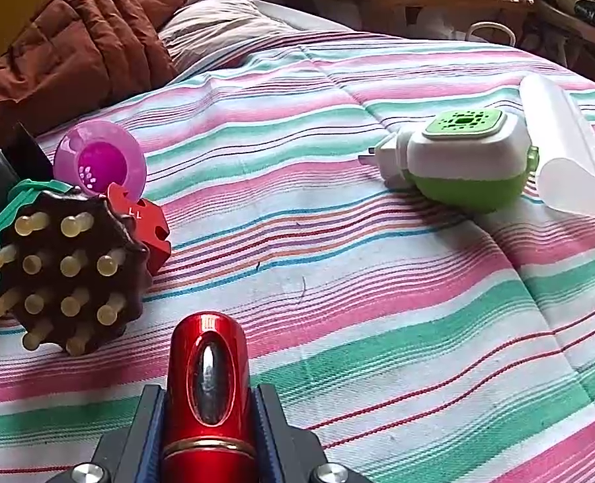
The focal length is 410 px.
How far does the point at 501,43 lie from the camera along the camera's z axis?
0.757 meters

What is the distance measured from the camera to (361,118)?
274mm

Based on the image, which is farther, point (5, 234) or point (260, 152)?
point (260, 152)

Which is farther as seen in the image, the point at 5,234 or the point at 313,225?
the point at 313,225

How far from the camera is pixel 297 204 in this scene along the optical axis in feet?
0.666

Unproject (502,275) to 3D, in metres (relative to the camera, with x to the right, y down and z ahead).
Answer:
(0.086, 0.011, 0.154)

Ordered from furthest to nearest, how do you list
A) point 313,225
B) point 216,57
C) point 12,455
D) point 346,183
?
point 216,57
point 346,183
point 313,225
point 12,455

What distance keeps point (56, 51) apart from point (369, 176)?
0.358 m

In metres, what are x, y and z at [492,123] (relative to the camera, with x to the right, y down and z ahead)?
(0.089, -0.053, 0.163)

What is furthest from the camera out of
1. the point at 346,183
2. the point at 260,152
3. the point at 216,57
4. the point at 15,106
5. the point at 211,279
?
the point at 216,57

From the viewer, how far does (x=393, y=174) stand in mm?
205

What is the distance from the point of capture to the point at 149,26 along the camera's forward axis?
41.8 centimetres

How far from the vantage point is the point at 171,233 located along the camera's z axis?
0.196 metres

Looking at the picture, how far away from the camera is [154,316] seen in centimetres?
15.5

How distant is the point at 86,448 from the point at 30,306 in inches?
2.15

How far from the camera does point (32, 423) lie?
11.5cm

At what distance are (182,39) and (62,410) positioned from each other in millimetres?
481

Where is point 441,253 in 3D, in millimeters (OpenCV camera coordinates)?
(63, 4, 170)

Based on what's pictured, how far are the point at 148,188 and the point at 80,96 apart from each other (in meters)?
0.197

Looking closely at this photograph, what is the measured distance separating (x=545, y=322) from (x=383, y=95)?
0.222m

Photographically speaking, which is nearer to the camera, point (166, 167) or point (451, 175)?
point (451, 175)

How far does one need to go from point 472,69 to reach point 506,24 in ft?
2.398

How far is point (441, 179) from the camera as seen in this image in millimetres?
175
